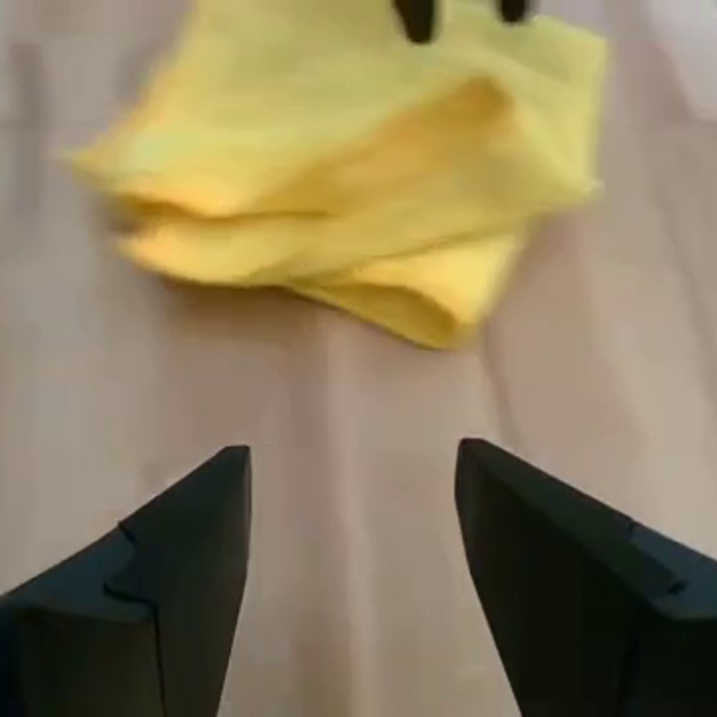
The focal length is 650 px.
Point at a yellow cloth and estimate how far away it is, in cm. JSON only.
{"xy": [337, 162], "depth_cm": 20.4}
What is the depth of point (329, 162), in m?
0.204
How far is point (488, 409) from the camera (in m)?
0.198
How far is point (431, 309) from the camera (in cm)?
20.8
